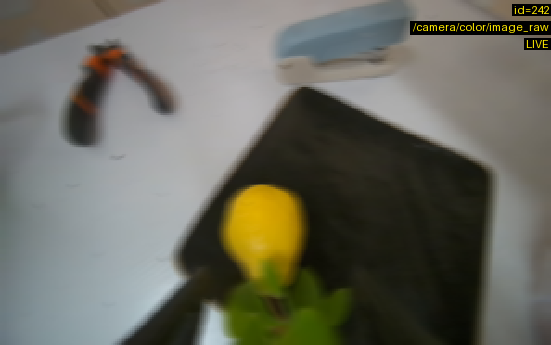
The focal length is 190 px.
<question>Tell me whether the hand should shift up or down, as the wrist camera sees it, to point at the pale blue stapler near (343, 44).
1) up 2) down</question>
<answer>1</answer>
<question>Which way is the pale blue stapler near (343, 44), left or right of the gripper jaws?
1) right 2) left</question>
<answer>1</answer>
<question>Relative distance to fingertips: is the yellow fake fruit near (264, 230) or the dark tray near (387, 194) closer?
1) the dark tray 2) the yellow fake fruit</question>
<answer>2</answer>
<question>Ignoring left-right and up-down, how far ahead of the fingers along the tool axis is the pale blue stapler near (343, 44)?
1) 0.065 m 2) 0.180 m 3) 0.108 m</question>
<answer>2</answer>
